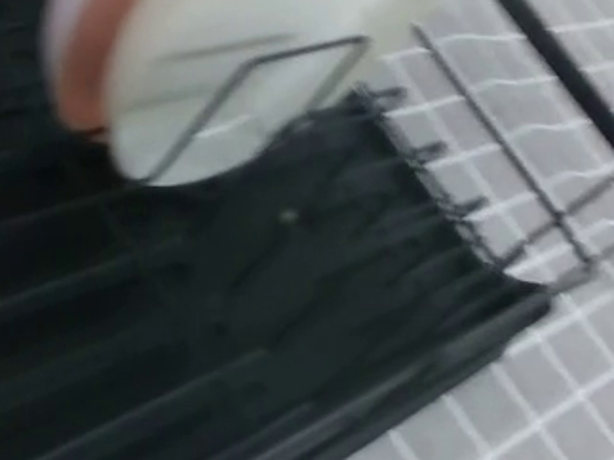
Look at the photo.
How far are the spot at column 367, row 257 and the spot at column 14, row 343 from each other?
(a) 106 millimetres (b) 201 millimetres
b
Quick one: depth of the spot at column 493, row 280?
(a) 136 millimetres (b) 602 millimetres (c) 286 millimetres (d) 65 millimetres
b
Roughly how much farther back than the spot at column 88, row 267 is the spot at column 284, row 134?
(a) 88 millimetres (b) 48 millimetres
a
